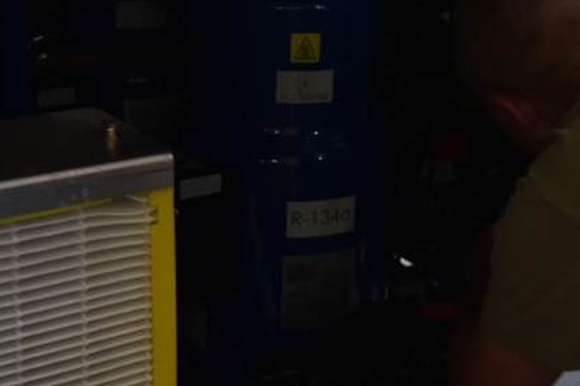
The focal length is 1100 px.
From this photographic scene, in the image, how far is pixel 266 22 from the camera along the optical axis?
1.35 m

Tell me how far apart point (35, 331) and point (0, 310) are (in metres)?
0.03

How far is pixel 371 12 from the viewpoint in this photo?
1.40 m

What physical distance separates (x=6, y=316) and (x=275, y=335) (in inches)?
33.1

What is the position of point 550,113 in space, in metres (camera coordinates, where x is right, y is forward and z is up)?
(0.28, 1.15, 0.08)

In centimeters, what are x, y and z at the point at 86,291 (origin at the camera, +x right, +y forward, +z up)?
(-12, 66, -6)

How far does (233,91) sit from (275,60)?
7 cm

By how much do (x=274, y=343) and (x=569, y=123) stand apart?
0.62m

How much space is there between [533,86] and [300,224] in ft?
1.34

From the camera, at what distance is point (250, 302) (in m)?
1.45

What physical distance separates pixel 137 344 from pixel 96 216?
10 centimetres

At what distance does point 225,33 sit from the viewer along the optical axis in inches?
54.3

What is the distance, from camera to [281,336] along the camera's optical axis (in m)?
1.46

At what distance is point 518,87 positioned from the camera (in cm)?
116

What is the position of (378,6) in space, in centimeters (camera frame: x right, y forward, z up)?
(11, 141, 24)

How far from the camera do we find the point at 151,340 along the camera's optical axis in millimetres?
708

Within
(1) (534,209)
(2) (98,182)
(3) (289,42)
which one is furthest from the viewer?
(3) (289,42)

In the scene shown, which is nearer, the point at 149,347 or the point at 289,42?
the point at 149,347

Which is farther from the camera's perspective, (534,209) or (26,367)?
(534,209)

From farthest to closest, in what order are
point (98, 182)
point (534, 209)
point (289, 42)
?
1. point (289, 42)
2. point (534, 209)
3. point (98, 182)

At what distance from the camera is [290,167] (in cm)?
141

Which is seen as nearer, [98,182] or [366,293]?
[98,182]

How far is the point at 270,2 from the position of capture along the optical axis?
4.42 feet
